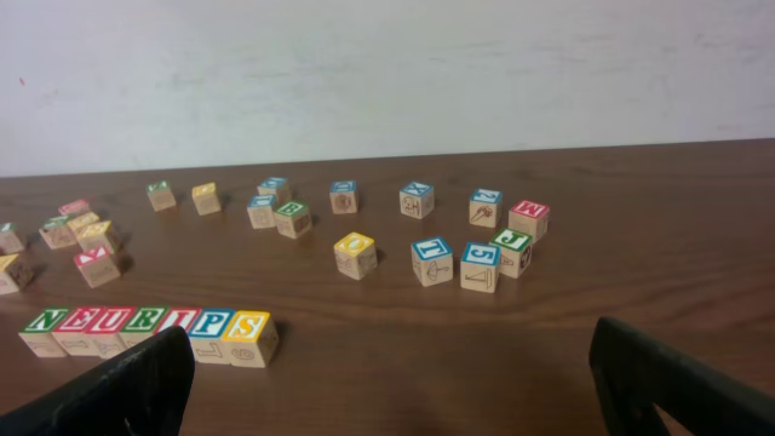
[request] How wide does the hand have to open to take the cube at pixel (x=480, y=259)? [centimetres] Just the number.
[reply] 3.0
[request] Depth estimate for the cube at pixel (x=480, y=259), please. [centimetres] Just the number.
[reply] 33.7
